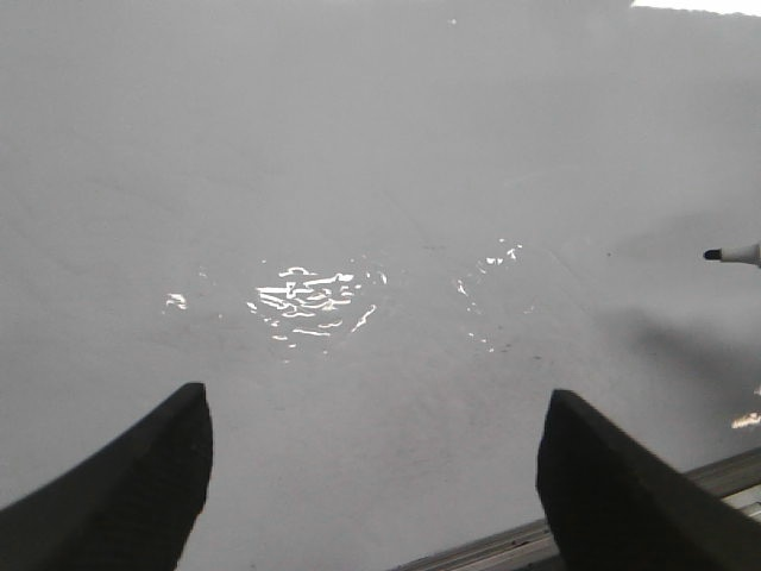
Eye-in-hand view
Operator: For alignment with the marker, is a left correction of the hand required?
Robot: Nope
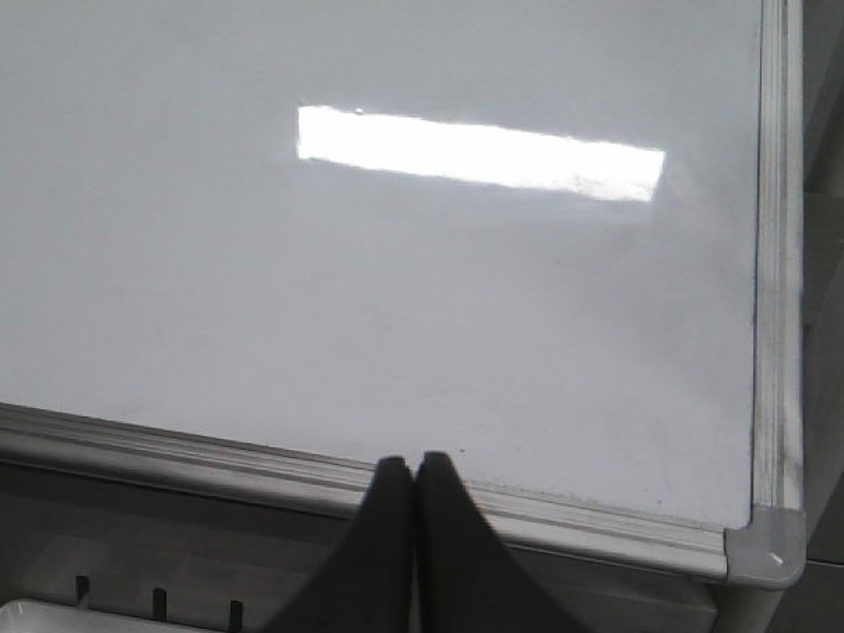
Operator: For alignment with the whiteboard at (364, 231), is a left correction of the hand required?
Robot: Yep
